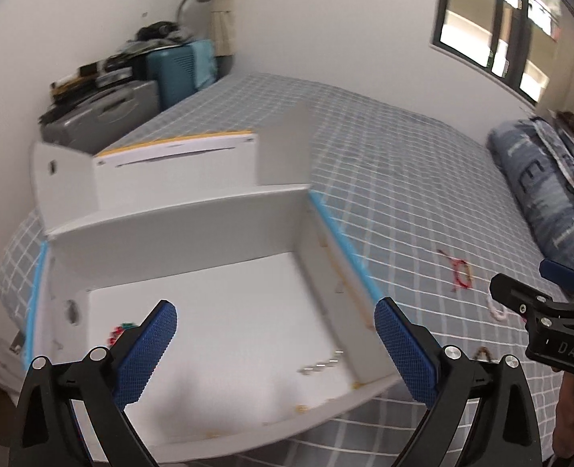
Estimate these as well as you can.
(1) Which one is less deep in the scene, the point at (233, 313) or the point at (304, 424)?
Solution: In the comparison between the point at (233, 313) and the point at (304, 424), the closer to the camera is the point at (304, 424).
(2) Distance between the point at (299, 34) and the point at (304, 424) please
Solution: A straight line from the point at (299, 34) to the point at (304, 424) would be 1333 millimeters long.
(3) Of the point at (299, 34) and the point at (122, 275), which one is farther from the camera?
Solution: Between the point at (122, 275) and the point at (299, 34), the one lying at greater depth is the point at (299, 34).
(4) Which is closest to the camera between the point at (402, 409) and the point at (213, 55)?
Solution: The nearer to the camera, of the point at (402, 409) and the point at (213, 55), is the point at (402, 409).
(5) What's the distance to the point at (269, 204) from the camera position?
Solution: The point at (269, 204) sits 290 millimeters from the camera.
(6) Distance between the point at (402, 409) and the point at (233, 313) please
Solution: The distance separating the point at (402, 409) and the point at (233, 313) is roughly 255 millimeters.
